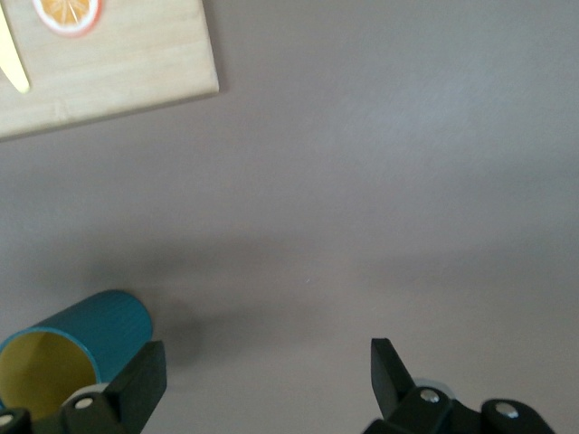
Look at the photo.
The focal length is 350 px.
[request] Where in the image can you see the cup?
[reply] (77, 339)
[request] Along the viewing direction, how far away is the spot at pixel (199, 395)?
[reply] 34.7 centimeters
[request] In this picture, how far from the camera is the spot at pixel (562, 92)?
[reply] 30.9 centimeters
